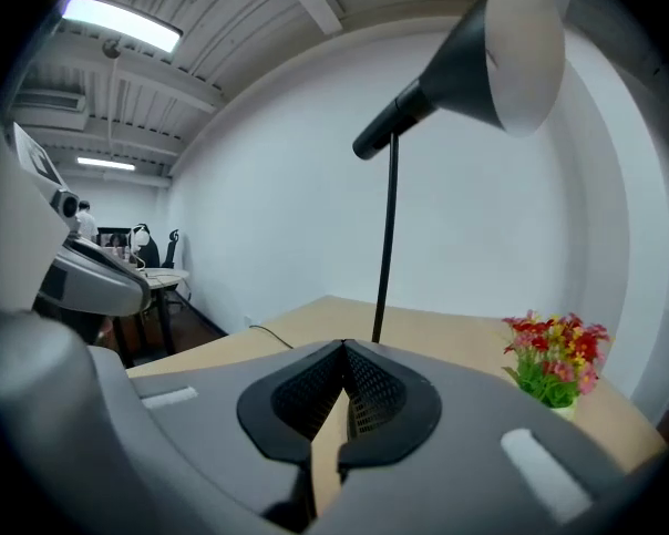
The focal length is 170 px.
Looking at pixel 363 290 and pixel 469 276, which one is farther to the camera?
pixel 363 290

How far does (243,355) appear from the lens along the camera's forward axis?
0.354 meters

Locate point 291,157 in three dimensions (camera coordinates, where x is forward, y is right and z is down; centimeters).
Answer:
(90.1, -27.1, -67.6)

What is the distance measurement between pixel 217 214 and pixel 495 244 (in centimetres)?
202.1

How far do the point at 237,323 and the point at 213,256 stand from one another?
2.363ft

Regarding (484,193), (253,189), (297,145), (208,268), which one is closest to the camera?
(484,193)

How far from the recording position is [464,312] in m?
0.567

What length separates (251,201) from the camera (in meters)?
1.110

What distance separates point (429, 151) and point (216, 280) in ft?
6.465

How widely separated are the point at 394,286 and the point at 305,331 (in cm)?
43.0

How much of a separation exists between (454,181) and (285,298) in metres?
1.095

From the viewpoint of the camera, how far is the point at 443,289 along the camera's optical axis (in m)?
0.605

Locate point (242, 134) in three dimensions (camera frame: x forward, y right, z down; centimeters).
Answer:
(113.6, -84.6, -117.6)

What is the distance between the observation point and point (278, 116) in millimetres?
927

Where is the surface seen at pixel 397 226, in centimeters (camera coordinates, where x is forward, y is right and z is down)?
(67.4, 26.9, -17.6)

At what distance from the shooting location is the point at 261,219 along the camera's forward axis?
1070 millimetres

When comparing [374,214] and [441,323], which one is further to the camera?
[374,214]

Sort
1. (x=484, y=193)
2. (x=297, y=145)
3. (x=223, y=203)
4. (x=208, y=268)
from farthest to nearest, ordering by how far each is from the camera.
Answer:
(x=208, y=268) → (x=223, y=203) → (x=297, y=145) → (x=484, y=193)

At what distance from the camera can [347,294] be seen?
81.9 cm

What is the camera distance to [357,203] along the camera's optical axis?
0.747 metres

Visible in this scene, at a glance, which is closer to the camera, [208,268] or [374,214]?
[374,214]

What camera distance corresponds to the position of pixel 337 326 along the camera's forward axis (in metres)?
0.529

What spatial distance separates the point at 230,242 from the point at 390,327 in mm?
1382
